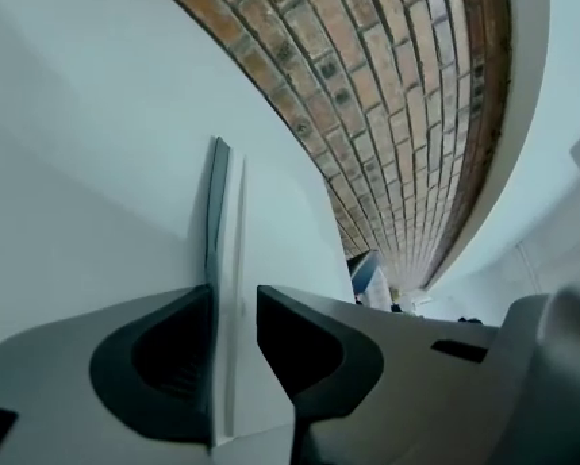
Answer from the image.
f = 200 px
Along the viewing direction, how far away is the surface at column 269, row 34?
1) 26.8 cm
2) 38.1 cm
1
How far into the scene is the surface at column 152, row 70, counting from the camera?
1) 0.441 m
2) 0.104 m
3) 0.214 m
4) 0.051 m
2
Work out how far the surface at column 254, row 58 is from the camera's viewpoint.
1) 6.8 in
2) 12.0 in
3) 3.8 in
2
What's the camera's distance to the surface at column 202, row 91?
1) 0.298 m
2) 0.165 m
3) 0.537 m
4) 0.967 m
2
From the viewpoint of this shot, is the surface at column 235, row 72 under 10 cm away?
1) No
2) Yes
1
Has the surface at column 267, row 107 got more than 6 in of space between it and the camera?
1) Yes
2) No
1
